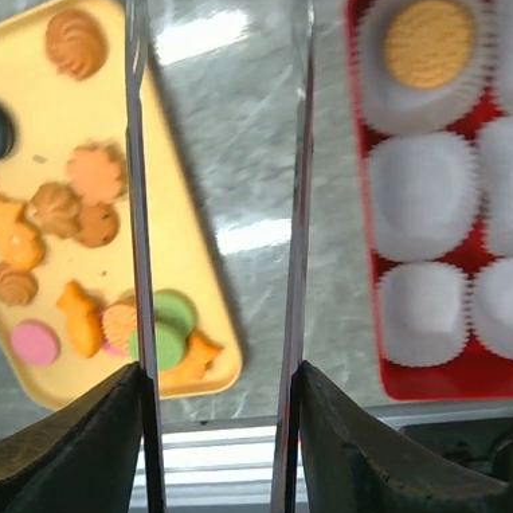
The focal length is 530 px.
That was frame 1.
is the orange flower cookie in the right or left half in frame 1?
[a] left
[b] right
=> [a] left
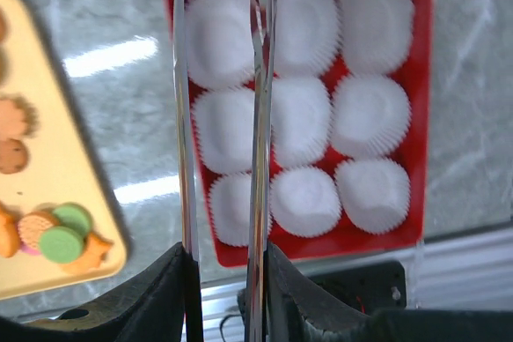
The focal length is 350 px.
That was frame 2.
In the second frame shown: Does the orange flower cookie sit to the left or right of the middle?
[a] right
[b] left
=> [b] left
